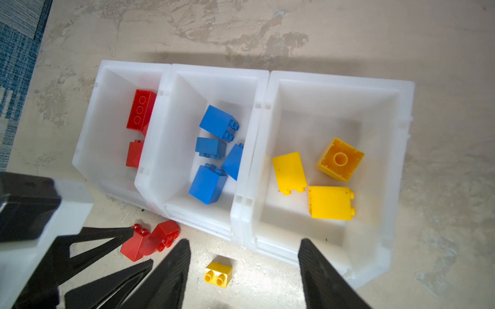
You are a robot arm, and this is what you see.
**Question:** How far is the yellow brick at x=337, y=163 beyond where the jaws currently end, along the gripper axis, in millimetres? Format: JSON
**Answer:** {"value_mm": 98}

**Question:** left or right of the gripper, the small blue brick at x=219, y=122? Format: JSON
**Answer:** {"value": "left"}

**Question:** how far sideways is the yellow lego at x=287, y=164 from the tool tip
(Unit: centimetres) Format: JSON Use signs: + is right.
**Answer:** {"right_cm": 5.2}

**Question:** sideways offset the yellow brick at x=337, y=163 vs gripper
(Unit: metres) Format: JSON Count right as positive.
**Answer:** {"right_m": 0.101}

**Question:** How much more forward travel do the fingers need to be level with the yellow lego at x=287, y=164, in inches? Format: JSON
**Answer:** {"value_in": 4.4}

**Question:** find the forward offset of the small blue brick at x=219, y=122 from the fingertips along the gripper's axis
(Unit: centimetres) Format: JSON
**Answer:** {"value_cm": 16.3}

